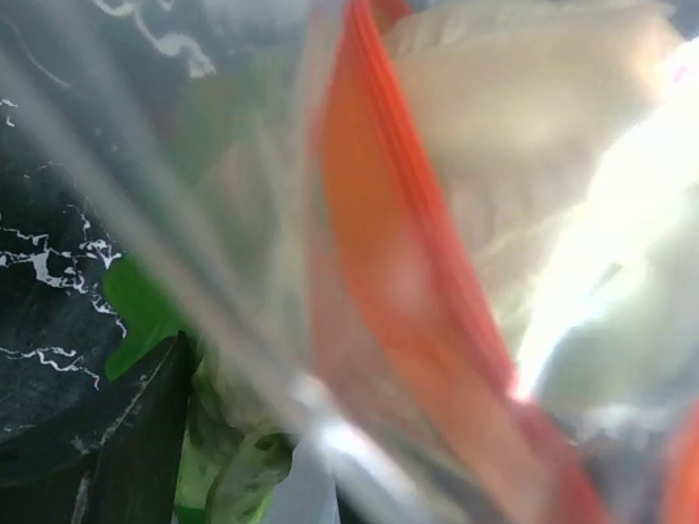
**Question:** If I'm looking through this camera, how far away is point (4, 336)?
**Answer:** 239 mm

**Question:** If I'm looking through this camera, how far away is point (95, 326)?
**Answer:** 283 mm

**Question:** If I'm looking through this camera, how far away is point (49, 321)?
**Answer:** 259 mm

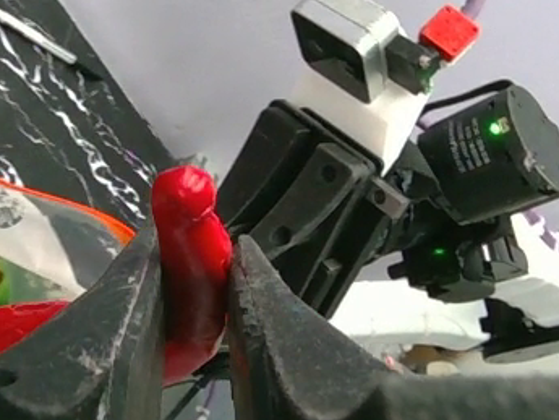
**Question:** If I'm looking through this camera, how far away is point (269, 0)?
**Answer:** 725 mm

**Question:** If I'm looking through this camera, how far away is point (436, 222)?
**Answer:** 404 mm

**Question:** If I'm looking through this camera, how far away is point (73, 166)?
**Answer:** 662 mm

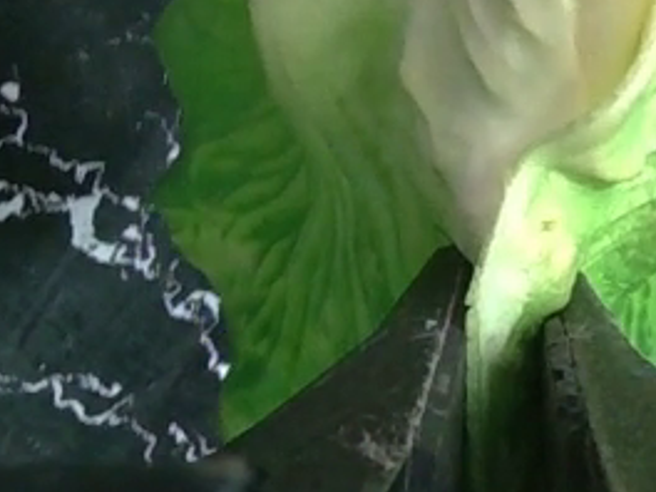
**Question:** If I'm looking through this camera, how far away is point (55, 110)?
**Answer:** 279 mm

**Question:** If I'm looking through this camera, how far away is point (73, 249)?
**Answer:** 293 mm

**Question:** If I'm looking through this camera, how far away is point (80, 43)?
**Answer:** 278 mm

